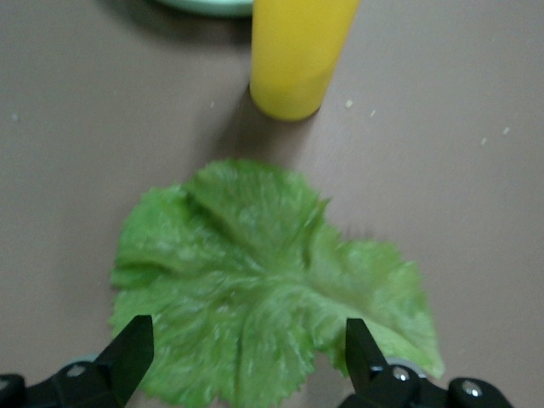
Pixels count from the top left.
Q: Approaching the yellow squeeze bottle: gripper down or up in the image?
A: up
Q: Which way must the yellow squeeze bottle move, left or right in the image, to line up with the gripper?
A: left
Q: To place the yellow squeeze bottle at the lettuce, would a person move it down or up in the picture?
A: down
